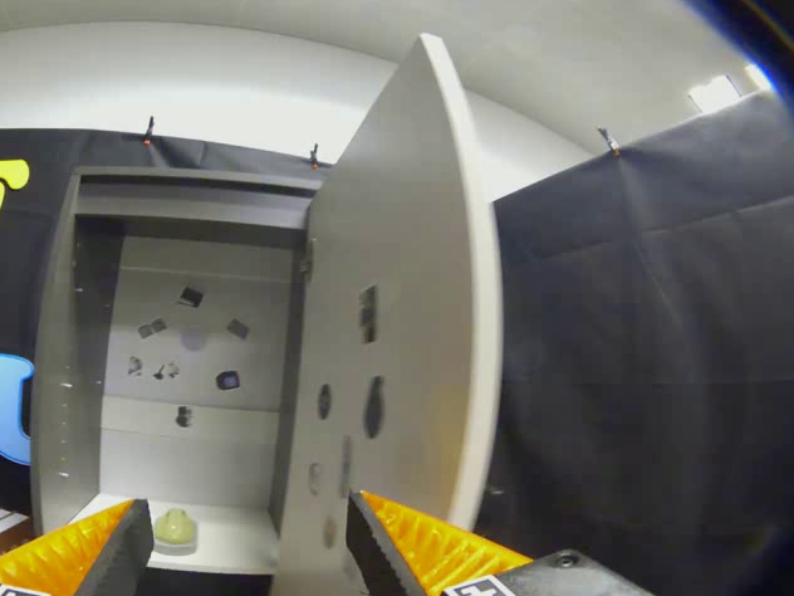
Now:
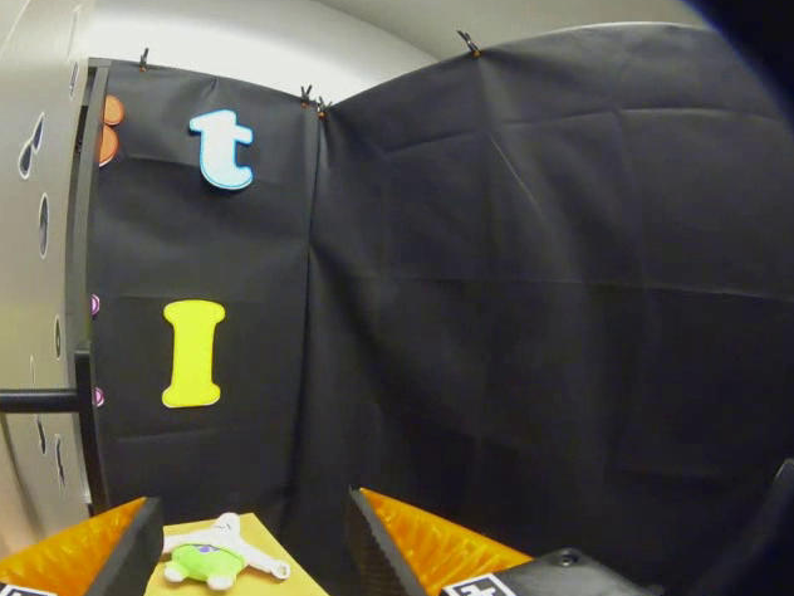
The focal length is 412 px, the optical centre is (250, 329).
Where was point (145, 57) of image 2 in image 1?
[314, 153]
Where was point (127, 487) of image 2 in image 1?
hidden
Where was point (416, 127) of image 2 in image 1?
[567, 234]
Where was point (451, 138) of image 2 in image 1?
[598, 247]
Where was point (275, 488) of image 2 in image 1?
hidden
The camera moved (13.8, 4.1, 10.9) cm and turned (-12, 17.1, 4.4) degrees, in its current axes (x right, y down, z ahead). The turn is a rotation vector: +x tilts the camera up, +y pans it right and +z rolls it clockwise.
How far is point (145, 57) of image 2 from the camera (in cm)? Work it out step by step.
In image 1: (314, 153)
Lens distortion: too large to triangulate
Depth ≈ 97.8 cm
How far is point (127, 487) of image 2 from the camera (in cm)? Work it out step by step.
In image 1: hidden, so can't triangulate
Depth ≈ 112.7 cm
